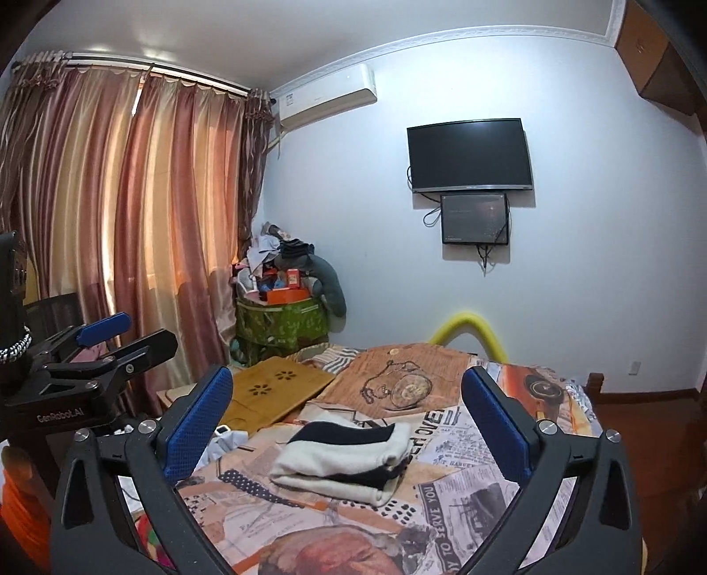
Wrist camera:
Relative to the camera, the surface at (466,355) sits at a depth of 90.1 cm.
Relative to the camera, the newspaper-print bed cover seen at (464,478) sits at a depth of 35.6 cm.
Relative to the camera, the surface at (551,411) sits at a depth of 53.4 cm.
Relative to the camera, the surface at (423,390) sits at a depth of 75.3 cm.
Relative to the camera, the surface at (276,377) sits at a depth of 97.6 cm.
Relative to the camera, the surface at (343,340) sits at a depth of 206.0 cm.
